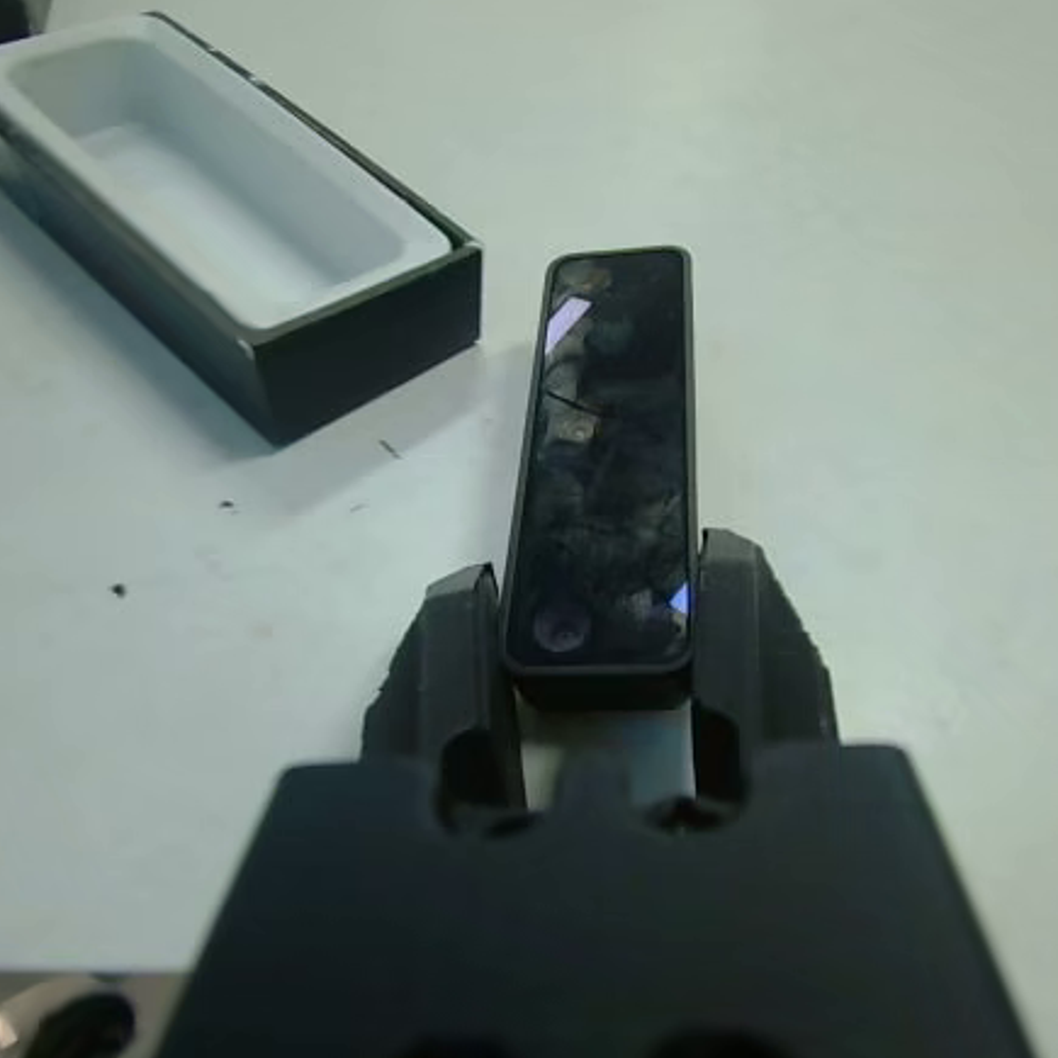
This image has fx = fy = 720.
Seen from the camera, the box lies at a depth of 14.8 cm.
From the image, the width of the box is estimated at 5.1 cm.
